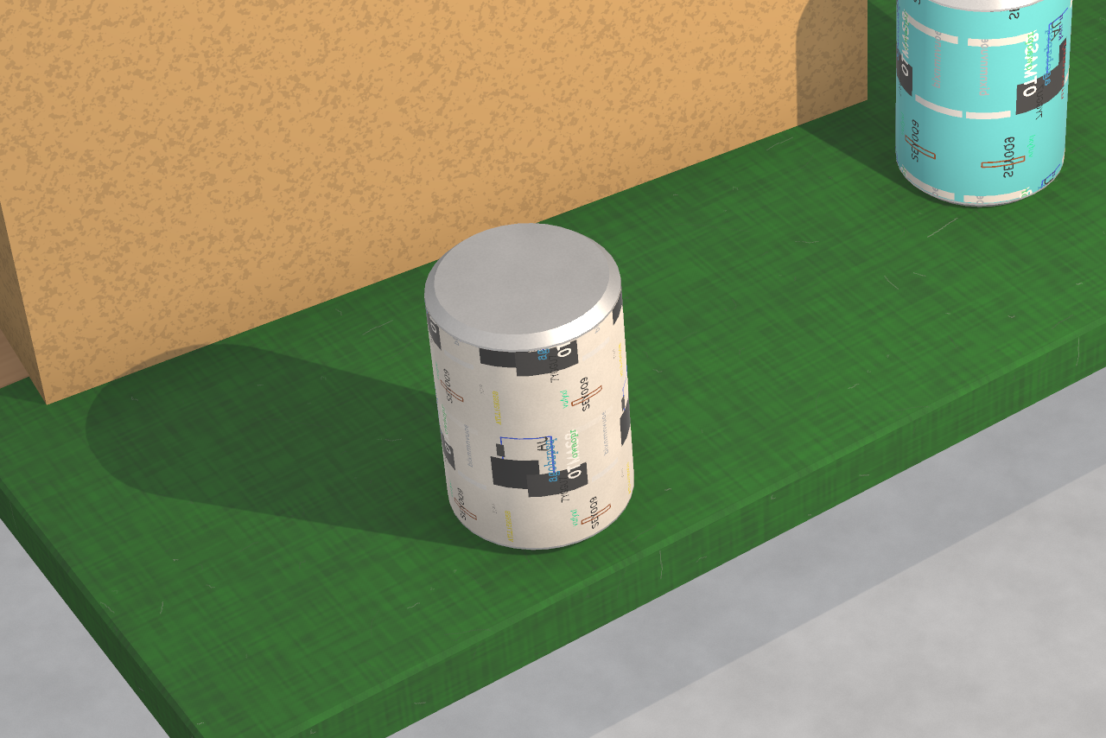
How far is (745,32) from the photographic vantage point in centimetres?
137.2

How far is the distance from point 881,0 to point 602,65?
20.4cm

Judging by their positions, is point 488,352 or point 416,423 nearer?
point 488,352

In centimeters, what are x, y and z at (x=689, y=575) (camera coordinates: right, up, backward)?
(5.4, -8.1, -123.9)

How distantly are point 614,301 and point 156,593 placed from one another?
215 mm

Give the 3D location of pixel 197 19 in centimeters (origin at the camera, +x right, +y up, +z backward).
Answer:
(-14.0, 13.7, -123.1)

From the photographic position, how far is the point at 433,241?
1.356 m

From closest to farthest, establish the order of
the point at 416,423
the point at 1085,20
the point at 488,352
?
the point at 488,352 → the point at 416,423 → the point at 1085,20

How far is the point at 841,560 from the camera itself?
2314 millimetres

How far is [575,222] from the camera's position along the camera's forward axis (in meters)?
1.376

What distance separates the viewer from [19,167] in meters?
1.231

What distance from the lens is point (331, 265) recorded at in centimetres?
133.6

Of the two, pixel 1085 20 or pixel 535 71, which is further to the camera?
pixel 1085 20

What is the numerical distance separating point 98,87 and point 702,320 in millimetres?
273

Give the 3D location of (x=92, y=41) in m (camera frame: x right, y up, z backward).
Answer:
(-0.178, 0.127, -1.214)

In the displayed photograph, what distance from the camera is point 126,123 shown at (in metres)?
1.244

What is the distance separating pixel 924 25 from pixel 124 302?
353mm

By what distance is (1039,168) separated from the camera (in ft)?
4.451

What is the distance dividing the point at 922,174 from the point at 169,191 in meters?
0.329

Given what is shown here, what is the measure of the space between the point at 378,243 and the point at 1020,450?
3.744 ft

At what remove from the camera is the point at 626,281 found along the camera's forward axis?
1343 mm

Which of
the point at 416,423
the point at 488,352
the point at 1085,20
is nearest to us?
the point at 488,352

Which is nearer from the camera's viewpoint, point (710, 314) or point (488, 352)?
point (488, 352)
